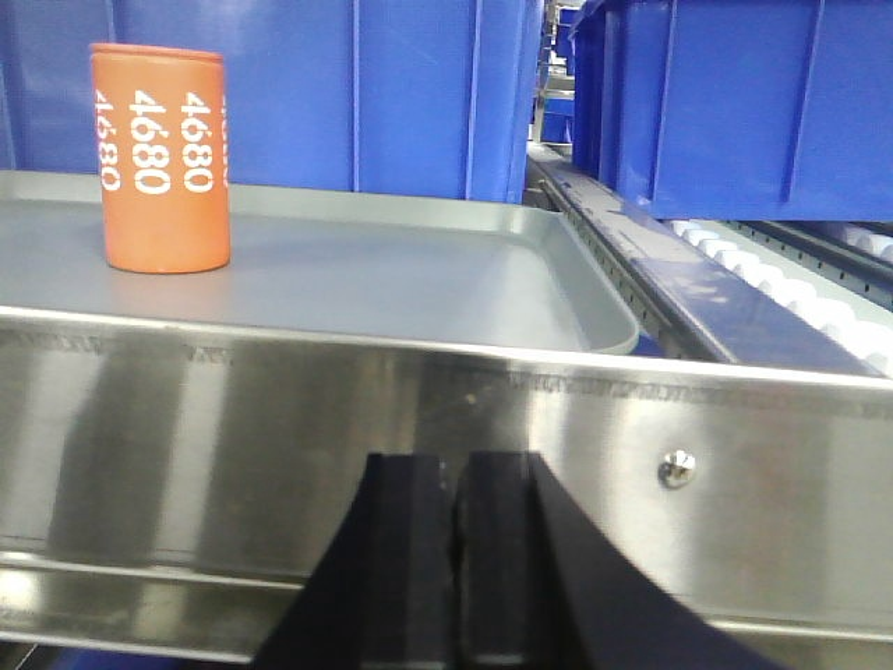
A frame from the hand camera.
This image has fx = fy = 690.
<question>What is the true length of the orange capacitor @ x=158, y=157, not its size in pixels in cm?</question>
<answer>8.2</answer>
